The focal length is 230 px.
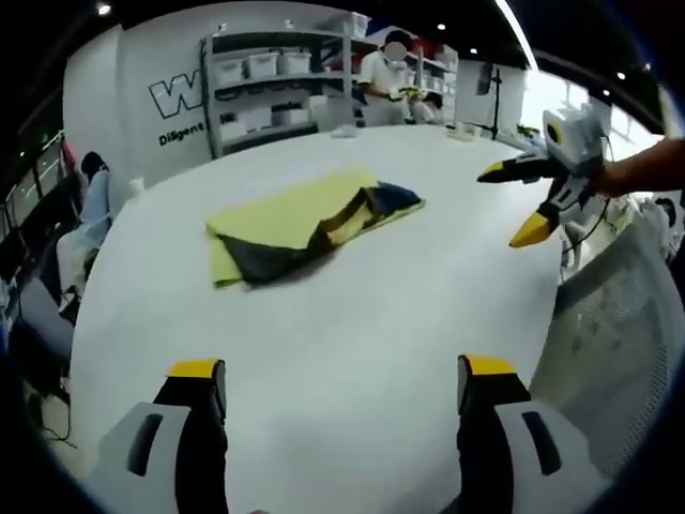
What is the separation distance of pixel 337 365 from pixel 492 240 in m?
0.30

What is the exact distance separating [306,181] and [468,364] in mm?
494

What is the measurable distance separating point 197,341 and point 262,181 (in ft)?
1.45

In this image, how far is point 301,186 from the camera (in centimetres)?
46.4

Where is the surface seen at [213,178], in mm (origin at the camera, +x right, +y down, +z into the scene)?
(-424, -249, 603)

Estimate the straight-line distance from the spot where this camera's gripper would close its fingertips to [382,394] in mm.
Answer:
74

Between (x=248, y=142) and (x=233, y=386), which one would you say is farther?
(x=248, y=142)

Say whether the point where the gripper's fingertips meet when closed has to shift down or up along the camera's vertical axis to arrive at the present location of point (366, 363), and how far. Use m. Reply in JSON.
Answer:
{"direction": "down", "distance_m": 0.041}

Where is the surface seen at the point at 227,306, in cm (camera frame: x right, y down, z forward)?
(-13.4, 5.6, 22.6)

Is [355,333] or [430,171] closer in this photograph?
[355,333]

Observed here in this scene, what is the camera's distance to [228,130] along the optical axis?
63.48 inches

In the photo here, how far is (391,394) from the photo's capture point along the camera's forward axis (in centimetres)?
15.5

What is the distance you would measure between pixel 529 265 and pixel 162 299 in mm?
530

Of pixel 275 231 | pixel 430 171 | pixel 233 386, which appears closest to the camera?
pixel 233 386

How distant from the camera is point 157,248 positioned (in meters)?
0.32

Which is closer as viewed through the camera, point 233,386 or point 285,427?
point 285,427

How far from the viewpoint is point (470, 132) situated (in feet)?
4.89

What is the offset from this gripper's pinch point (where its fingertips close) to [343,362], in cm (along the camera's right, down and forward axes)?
(-0.1, 4.0, 5.5)

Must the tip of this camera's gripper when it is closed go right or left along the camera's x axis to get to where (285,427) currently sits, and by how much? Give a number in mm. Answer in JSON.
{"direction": "left", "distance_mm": 44}

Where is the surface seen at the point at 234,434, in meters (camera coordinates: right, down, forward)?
(-0.088, 0.140, 0.122)

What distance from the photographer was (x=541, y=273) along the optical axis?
24.8 cm

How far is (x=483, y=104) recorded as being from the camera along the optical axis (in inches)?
128.19

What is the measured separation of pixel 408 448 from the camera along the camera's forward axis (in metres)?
0.12

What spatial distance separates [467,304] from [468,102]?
5.18 metres

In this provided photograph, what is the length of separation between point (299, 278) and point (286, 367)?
0.11 m

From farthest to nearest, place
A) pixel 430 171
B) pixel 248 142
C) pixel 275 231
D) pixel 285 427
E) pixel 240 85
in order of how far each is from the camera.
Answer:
pixel 248 142, pixel 240 85, pixel 430 171, pixel 275 231, pixel 285 427

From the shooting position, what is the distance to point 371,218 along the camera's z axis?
1.114 feet
